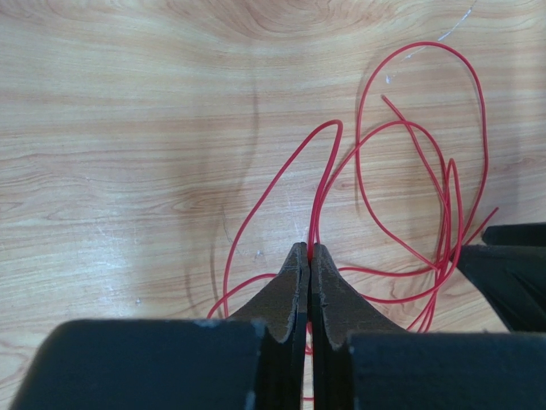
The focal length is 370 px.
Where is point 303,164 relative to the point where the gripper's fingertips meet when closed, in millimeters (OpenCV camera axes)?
(2, -43, 57)

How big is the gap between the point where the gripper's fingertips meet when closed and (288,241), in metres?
0.063

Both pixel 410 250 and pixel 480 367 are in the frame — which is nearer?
pixel 480 367

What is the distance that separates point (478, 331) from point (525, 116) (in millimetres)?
161

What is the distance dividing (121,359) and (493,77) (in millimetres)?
268

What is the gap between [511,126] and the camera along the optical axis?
0.237m

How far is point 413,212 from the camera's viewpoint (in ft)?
0.752

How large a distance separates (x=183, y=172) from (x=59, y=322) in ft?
0.307

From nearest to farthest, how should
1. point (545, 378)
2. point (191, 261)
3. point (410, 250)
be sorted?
point (545, 378)
point (191, 261)
point (410, 250)

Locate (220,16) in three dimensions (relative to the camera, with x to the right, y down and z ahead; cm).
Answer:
(-2.5, -9.1, 18.2)

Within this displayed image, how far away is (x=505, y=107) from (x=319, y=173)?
0.141m

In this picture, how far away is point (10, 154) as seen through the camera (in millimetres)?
171

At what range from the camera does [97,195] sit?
0.599 ft

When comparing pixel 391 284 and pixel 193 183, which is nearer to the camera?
pixel 193 183

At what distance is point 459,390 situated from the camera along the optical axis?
0.092ft

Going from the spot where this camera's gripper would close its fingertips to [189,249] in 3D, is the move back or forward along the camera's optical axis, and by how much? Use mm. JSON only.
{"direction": "forward", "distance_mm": 49}

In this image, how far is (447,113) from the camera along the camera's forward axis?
223mm

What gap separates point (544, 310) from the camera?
0.565 feet

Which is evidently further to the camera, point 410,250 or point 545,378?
point 410,250

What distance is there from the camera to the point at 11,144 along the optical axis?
171 mm

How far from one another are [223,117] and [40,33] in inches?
3.22

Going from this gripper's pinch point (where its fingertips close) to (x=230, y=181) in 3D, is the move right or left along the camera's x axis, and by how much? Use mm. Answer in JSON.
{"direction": "left", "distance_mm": 37}

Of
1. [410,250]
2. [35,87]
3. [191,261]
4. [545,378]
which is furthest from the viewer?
[410,250]

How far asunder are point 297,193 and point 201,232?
5.6 cm

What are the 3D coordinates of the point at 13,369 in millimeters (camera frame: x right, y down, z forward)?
(-122, 78, 187)

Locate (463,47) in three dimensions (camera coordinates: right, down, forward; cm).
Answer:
(11.8, -9.8, 21.7)

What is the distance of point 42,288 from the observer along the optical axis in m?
0.184
